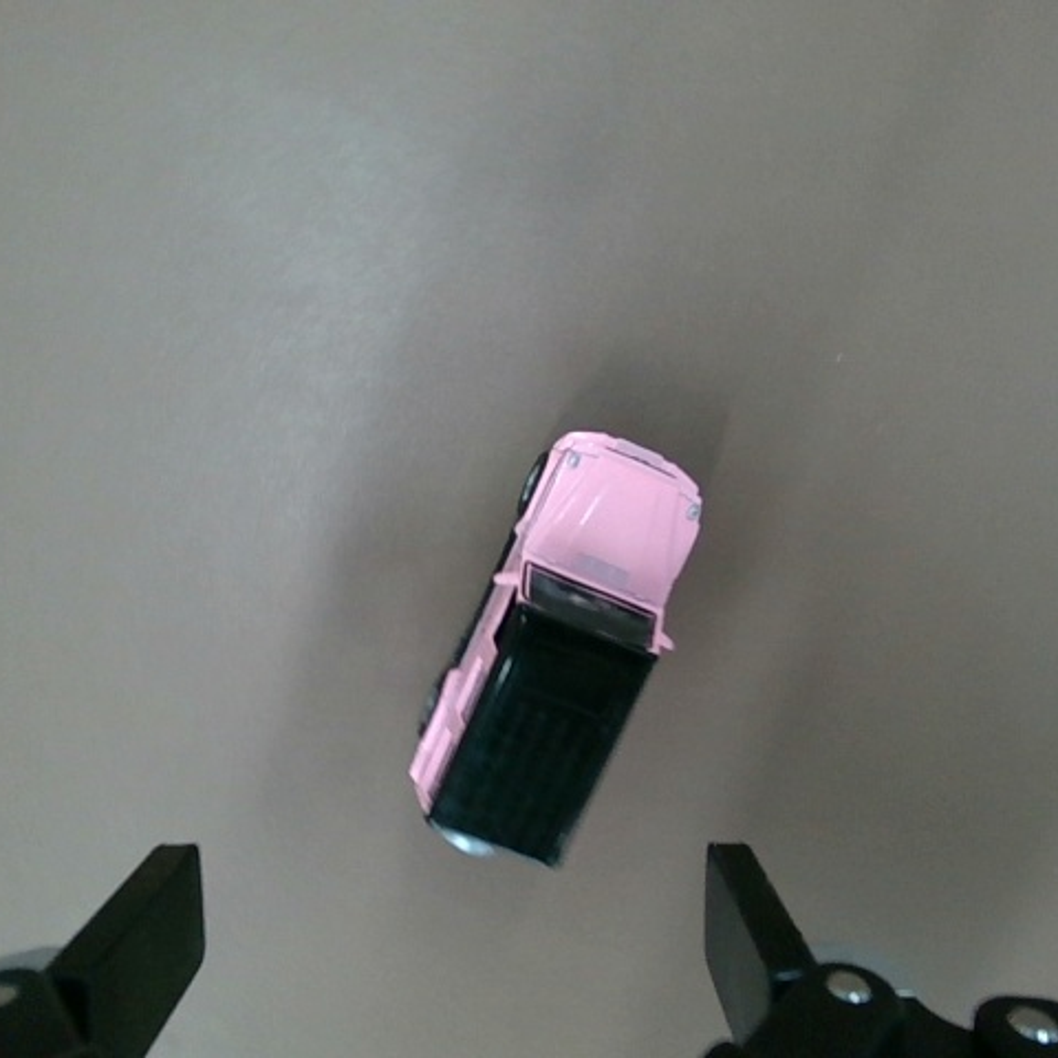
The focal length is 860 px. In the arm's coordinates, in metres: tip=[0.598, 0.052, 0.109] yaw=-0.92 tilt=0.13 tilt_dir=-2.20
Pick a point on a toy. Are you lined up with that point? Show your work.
Toy: pixel (530, 706)
Spot straight below the gripper: (462, 714)
Offset right in the image ≈ 0.019 m
Offset up in the image ≈ 0.005 m
Image right, in the arm's axes = (cos(yaw), sin(yaw)) = (cos(-0.92), sin(-0.92)) = (0.606, -0.796)
Image up, in the arm's axes = (-sin(yaw), cos(yaw)) = (0.796, 0.606)
Move = offset right × image right + offset up × image up = 0.019 × (0.606, -0.796) + 0.005 × (0.796, 0.606) = (0.015, -0.012) m
Target = tip + move = (0.598, 0.052) + (0.015, -0.012) = (0.613, 0.040) m
Length of the move = √(0.015² + (-0.012)²) = 0.019 m
Lined up (within 0.02 m)? 0.019 < 0.02, so yes
